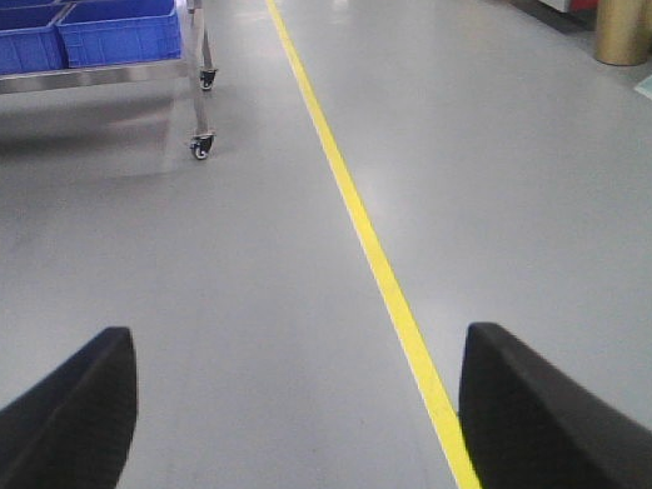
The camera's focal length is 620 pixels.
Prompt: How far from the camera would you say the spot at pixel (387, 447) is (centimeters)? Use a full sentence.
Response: In this image, the depth of the spot at pixel (387, 447) is roughly 129.7 centimeters.

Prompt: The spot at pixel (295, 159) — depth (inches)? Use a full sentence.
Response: Looking through the camera, the spot at pixel (295, 159) is about 92.1 inches away.

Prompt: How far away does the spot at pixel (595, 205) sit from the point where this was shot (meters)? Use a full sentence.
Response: In this image, the depth of the spot at pixel (595, 205) is roughly 1.999 meters.

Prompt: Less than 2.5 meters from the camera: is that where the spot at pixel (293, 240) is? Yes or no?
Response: yes

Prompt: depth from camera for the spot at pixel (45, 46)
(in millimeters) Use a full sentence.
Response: The spot at pixel (45, 46) sits 2111 millimeters from the camera.

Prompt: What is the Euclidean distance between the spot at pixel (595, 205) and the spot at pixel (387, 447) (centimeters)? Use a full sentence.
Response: The actual distance between the spot at pixel (595, 205) and the spot at pixel (387, 447) is close to 114.4 centimeters.

